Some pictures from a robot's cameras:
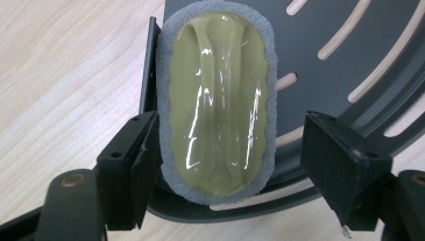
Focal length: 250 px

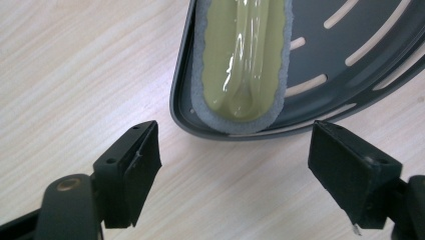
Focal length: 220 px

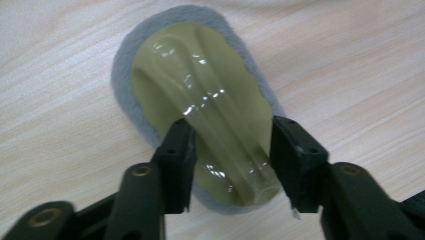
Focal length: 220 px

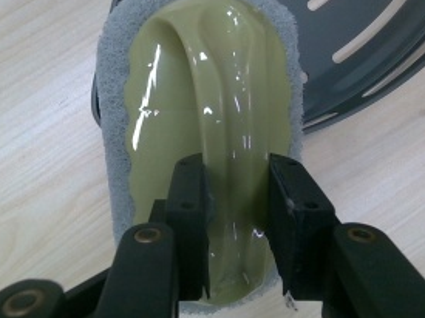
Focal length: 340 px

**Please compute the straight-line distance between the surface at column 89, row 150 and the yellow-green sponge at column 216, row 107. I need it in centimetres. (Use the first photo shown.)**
Around 11.1 cm, point to point.

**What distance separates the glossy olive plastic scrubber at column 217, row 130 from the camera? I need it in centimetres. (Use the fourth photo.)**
Close to 9.7 cm.

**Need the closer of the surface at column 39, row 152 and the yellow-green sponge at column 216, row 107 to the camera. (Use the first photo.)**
The yellow-green sponge at column 216, row 107 is closest.

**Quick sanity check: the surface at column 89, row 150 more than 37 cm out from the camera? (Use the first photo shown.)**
nope

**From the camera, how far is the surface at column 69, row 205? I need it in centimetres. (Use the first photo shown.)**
About 5.8 cm from the camera.

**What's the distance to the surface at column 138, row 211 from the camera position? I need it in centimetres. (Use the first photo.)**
That's 7.5 cm.

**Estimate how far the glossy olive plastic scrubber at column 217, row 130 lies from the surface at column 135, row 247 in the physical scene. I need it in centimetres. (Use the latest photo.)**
Around 4.4 cm.

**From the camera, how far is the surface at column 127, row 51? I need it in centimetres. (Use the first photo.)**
About 18.3 cm.

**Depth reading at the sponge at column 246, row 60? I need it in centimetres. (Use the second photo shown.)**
It's roughly 15.7 cm from the lens.

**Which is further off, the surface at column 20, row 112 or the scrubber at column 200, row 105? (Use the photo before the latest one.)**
Probably the surface at column 20, row 112.

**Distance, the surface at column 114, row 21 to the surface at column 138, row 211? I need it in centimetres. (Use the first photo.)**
Roughly 15.2 cm in a straight line.

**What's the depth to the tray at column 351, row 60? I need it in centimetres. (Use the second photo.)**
Its depth is about 20.2 cm.

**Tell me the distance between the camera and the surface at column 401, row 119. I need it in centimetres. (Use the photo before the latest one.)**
It's roughly 17.8 cm from the lens.

